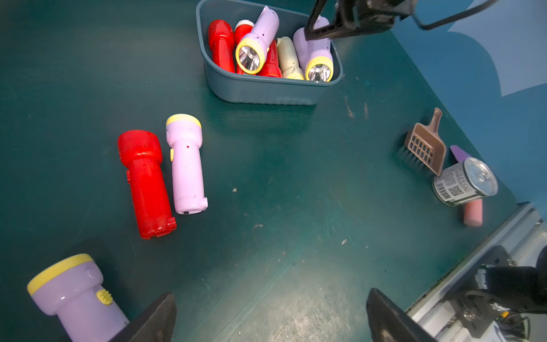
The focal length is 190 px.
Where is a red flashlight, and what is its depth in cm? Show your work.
Location: (139, 147)
Endpoints: (135, 130), (157, 237)
Size in pixels = √((157 − 135)² + (237 − 130)²) = 109 px
Actual size ≈ 11.8 cm
Distance from the camera = focal length × actual size / size in pixels = 190 × 11.8 / 109 = 20.6 cm
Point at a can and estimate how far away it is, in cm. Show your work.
Location: (466, 182)
Endpoints: (458, 162), (469, 201)
Size in pixels = √((469 − 458)² + (201 − 162)²) = 41 px
Actual size ≈ 7.0 cm
Distance from the camera = focal length × actual size / size in pixels = 190 × 7.0 / 41 = 32.4 cm
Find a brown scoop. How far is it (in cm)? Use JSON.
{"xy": [424, 143], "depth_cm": 41.4}
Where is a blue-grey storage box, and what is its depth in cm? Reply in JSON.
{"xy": [236, 88], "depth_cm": 29.7}
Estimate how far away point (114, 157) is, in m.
0.247
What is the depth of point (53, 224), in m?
0.209
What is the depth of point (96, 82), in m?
0.272
